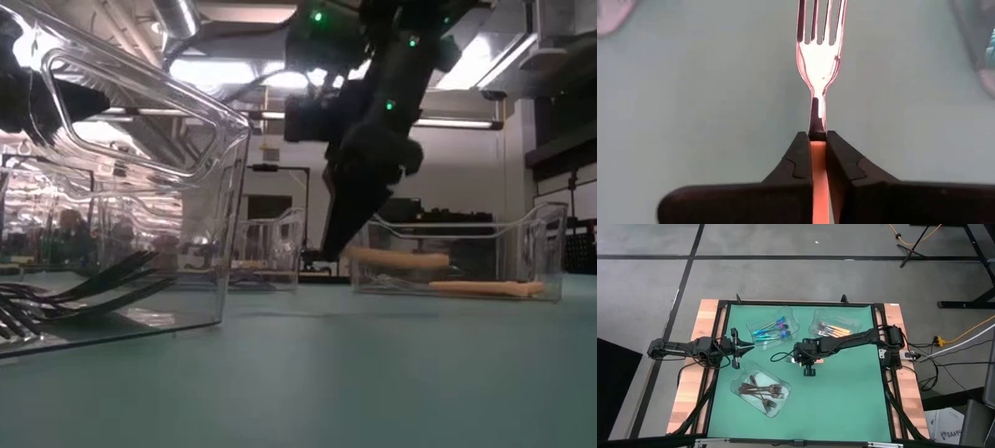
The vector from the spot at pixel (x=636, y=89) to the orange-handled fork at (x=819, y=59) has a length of 5.2in.
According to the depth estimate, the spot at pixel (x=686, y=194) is 1.4in from the camera.
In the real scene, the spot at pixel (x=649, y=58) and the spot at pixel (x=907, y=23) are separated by 7.7in, point to point.
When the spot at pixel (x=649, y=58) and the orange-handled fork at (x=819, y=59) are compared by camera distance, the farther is the spot at pixel (x=649, y=58).
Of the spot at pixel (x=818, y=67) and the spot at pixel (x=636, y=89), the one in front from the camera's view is the spot at pixel (x=818, y=67).
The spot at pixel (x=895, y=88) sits 6.1in from the camera.
